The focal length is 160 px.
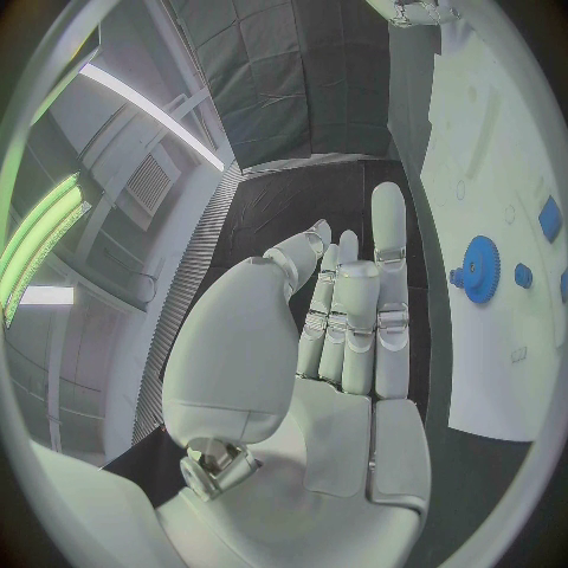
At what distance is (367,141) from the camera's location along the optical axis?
0.838 m

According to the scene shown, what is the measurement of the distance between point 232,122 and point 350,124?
825mm

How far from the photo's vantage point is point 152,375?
0.986m

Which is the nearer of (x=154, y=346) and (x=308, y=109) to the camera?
(x=308, y=109)

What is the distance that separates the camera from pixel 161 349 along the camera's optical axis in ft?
3.441

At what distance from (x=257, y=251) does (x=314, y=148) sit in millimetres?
741

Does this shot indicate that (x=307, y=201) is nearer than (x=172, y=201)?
Yes

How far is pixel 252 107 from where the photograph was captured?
0.804 metres

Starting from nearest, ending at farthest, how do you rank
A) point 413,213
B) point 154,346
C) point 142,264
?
point 413,213, point 154,346, point 142,264

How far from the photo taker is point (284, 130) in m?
0.918

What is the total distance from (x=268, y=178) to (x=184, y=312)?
1.084 meters

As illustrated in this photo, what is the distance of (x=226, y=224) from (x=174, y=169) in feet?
3.975

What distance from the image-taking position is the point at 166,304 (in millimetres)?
1208

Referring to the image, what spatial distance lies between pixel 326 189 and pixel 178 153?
2135 mm

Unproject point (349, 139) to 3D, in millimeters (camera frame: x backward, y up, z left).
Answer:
(-870, 794, -426)

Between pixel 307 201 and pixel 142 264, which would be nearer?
pixel 307 201

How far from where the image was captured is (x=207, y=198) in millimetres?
1499

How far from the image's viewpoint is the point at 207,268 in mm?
1112

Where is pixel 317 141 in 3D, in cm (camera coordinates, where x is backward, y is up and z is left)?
(-95.5, 81.7, -21.9)

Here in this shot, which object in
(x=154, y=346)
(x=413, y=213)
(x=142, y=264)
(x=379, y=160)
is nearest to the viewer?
(x=413, y=213)

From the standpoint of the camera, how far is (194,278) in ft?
3.754

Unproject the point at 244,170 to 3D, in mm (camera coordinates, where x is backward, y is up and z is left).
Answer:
(-1402, 902, 419)

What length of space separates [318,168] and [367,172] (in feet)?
1.124
